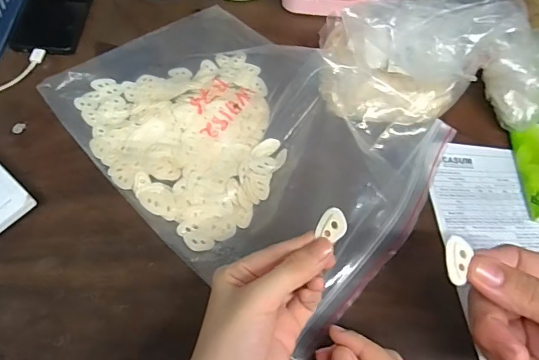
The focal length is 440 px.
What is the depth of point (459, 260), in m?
0.24
